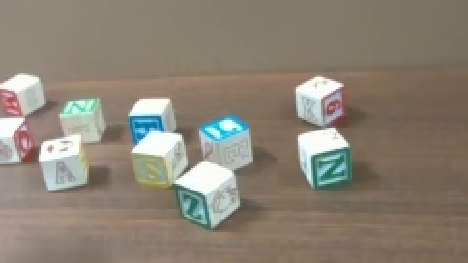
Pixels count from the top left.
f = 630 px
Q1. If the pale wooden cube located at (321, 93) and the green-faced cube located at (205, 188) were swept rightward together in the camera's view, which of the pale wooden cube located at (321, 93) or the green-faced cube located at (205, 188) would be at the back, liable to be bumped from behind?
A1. the green-faced cube

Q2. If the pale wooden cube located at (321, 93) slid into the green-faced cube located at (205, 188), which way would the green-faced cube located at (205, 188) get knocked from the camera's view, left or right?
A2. left

